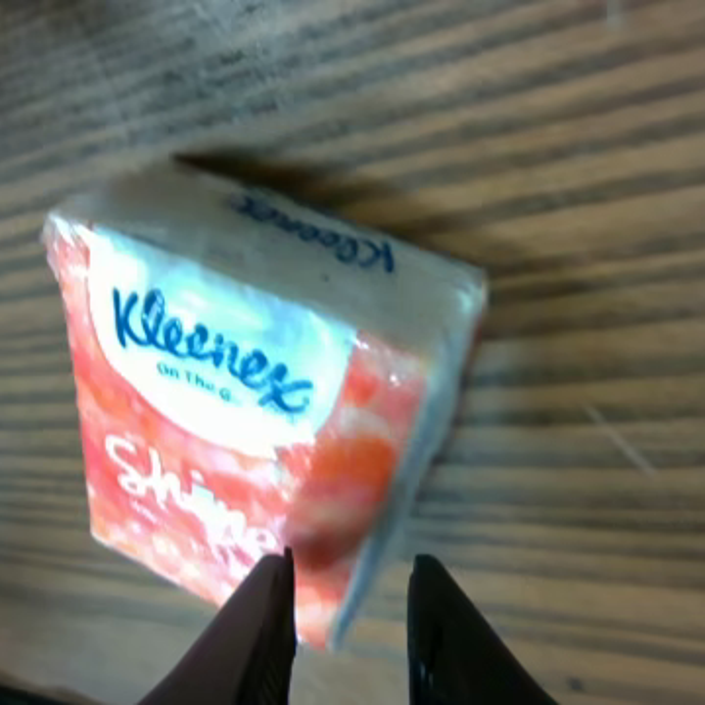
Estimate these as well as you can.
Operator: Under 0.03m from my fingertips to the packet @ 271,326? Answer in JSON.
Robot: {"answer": false}
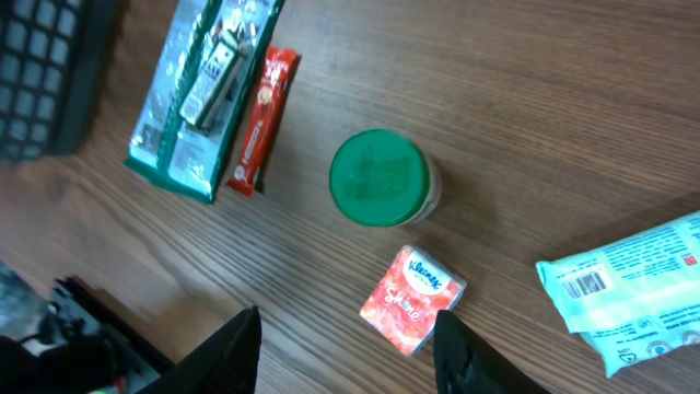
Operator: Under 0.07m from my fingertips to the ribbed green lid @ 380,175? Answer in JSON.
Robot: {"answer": false}
